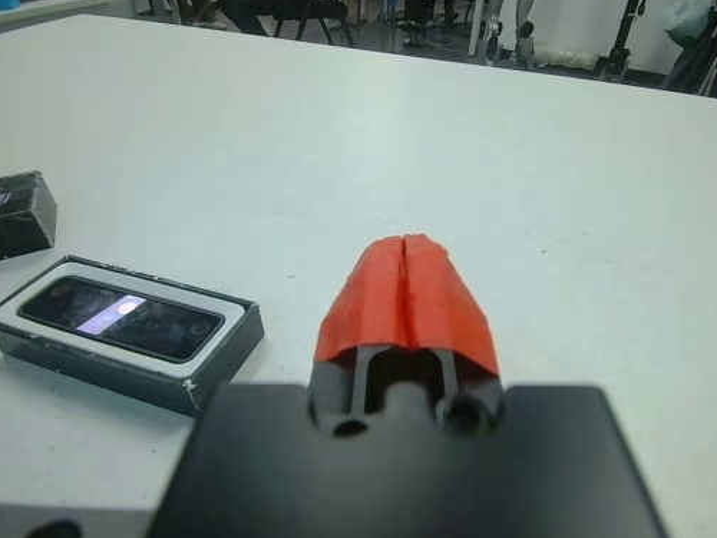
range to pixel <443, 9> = 330.2 cm.
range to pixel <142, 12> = 287.9 cm.
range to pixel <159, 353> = 17.2 cm.
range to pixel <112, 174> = 33.4 cm.
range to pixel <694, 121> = 42.4 cm.
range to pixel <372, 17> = 340.1 cm.
